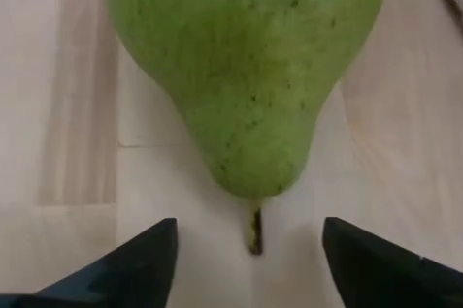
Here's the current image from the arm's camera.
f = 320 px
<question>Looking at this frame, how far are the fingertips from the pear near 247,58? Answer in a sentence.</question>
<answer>The distance from the fingertips to the pear near 247,58 is 5.9 cm.</answer>
